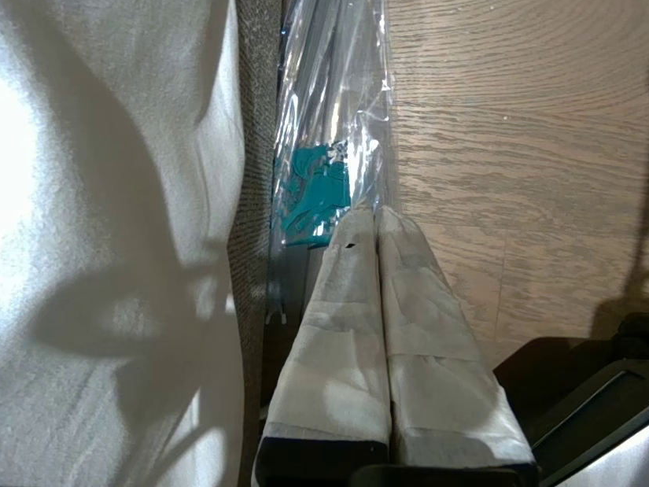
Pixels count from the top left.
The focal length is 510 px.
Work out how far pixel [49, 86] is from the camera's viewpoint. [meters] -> 0.101 metres
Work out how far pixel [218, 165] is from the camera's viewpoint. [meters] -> 0.214 metres
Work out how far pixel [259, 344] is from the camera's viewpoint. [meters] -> 0.454 metres
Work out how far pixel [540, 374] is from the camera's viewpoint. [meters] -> 0.593 metres
